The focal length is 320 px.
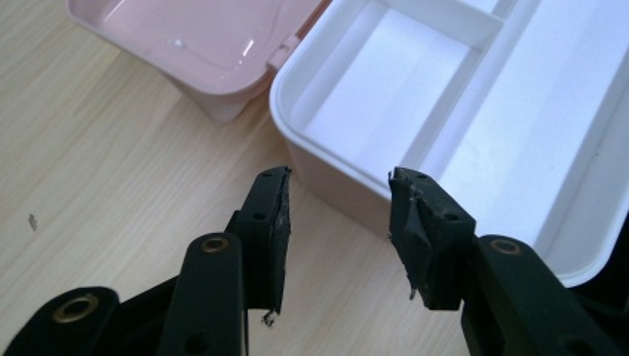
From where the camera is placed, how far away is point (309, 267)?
0.844 ft

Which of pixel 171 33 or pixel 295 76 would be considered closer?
pixel 295 76

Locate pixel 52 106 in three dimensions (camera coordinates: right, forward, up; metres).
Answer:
(-0.245, 0.298, 0.068)

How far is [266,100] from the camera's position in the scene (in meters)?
0.294

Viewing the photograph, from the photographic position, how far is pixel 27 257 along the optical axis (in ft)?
0.862

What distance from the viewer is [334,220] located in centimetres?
26.6

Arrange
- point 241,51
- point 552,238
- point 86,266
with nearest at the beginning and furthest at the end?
point 552,238 → point 241,51 → point 86,266

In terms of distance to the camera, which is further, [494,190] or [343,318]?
[343,318]

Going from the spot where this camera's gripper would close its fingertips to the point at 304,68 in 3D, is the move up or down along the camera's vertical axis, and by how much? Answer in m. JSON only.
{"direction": "up", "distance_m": 0.064}

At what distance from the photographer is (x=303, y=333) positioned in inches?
9.66

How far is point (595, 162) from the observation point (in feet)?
0.529

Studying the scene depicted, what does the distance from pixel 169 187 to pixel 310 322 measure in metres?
0.161

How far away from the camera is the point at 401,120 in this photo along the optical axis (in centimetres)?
17.0

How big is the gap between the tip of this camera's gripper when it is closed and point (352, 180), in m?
0.029

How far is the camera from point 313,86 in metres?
0.177

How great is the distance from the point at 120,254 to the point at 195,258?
0.242 meters

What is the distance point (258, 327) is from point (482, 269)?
0.717ft

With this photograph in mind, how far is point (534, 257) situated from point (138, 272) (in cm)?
27.5

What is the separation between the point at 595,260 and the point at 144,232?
0.289 meters

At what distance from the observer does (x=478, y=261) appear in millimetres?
69

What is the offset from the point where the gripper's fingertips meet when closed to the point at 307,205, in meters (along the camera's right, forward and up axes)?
(-0.015, 0.156, -0.015)

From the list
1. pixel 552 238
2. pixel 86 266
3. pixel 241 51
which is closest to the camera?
pixel 552 238

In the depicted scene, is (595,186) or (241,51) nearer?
(595,186)

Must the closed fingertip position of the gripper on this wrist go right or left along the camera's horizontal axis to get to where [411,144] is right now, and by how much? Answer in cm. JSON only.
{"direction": "right", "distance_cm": 4.0}

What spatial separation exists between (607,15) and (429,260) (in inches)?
8.31

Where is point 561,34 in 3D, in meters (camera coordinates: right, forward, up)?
(0.142, 0.183, 0.082)

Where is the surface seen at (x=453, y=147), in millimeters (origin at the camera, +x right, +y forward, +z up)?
(72, 166, 16)
